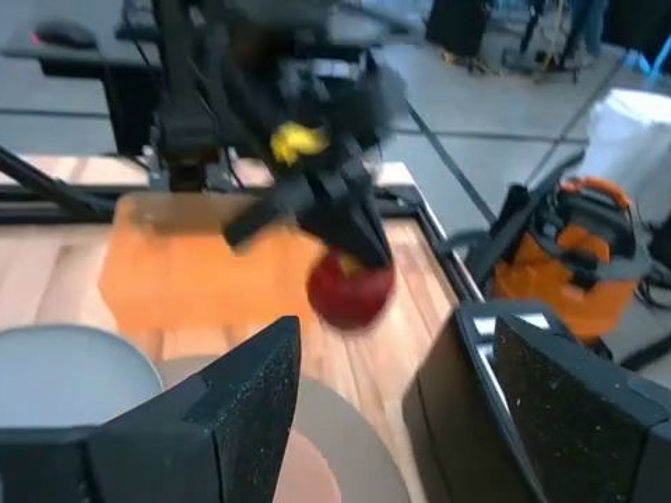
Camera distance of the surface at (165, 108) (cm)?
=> About 56.7cm from the camera.
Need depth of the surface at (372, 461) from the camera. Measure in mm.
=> Looks like 445mm.
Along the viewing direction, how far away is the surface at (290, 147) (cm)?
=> Close to 29.8cm.
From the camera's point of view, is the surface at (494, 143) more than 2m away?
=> yep
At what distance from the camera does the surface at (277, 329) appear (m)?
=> It's roughly 0.097m from the lens.
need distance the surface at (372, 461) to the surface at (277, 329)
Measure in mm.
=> Looks like 399mm.
